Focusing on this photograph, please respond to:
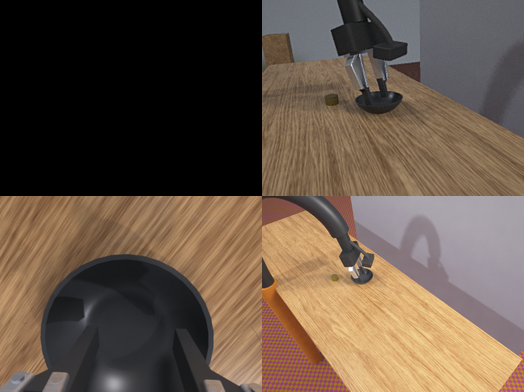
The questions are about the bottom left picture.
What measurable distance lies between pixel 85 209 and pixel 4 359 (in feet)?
0.459

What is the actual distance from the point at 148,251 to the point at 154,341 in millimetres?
69

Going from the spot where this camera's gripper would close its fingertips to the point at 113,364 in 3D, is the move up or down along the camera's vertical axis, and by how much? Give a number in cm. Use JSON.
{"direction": "down", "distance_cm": 2.8}

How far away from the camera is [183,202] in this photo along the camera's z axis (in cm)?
11.2

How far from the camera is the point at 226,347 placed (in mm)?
124

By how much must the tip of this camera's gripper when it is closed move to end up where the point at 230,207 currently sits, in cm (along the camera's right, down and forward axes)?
(6.7, -8.9, 1.0)

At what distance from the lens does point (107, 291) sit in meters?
0.116

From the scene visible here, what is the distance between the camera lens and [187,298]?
0.098 m

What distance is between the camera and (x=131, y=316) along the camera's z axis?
12.0cm

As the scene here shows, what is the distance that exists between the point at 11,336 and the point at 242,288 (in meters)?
0.187

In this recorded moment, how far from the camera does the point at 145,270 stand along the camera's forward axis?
0.099 meters

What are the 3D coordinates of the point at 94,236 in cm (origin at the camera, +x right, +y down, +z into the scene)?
(-2.7, -4.3, 11.8)

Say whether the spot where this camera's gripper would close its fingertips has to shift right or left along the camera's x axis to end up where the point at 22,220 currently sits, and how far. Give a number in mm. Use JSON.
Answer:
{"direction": "left", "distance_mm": 85}

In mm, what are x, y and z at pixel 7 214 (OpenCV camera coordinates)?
(-93, -60, 119)

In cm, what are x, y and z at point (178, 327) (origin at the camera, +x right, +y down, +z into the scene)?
(3.4, 2.4, 11.3)

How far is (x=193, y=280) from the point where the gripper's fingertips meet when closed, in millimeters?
61

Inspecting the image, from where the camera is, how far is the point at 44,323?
0.322ft

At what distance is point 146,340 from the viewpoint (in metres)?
0.122

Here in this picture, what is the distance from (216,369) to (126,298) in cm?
9.3

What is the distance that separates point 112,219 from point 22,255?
0.246ft

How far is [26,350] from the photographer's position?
0.132 metres

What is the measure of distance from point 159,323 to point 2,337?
0.426 feet
